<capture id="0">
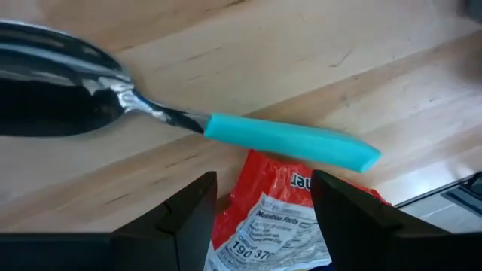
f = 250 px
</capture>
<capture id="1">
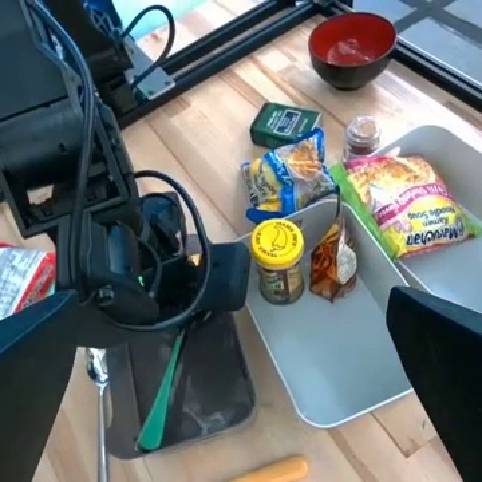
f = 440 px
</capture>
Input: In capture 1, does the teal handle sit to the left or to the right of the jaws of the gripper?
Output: Left.
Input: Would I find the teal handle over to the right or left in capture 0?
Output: Right.
